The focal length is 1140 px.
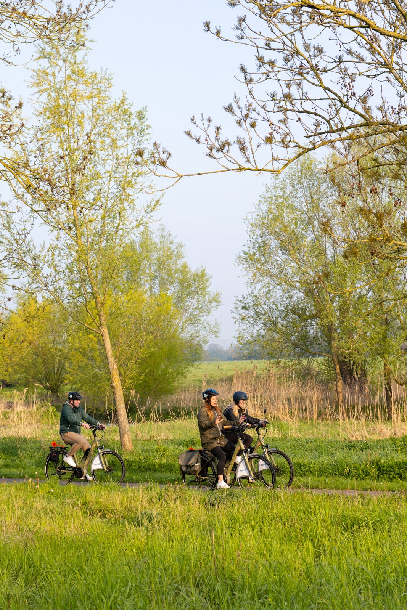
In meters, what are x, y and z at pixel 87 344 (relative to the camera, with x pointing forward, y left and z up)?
(49.22, 5.00, -1.70)

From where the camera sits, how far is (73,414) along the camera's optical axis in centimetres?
2112

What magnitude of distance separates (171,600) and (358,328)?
31.9 meters

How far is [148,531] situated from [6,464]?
16558 millimetres

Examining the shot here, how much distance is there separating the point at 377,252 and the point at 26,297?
59.8 feet

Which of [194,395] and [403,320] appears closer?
[403,320]

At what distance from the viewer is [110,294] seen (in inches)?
1180

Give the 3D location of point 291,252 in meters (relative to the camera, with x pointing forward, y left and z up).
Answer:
(46.72, -3.58, 2.14)

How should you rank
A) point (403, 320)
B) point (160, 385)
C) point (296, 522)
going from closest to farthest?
point (296, 522)
point (403, 320)
point (160, 385)

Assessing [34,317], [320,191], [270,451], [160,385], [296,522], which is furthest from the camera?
[160,385]

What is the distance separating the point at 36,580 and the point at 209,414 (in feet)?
28.3

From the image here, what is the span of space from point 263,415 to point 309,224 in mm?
14059

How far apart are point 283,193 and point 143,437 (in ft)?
59.9

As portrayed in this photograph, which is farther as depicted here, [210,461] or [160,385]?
[160,385]

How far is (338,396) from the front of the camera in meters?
46.9

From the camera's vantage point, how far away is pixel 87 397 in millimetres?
61250

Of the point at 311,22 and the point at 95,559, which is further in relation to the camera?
the point at 311,22

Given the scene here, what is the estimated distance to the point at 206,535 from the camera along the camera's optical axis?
36.5 feet

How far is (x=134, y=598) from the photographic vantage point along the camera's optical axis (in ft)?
27.9

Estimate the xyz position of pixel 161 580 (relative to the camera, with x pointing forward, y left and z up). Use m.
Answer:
(9.04, 0.33, -2.17)

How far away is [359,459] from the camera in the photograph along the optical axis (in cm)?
2223

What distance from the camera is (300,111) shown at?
1753cm

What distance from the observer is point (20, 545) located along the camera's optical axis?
37.3 feet
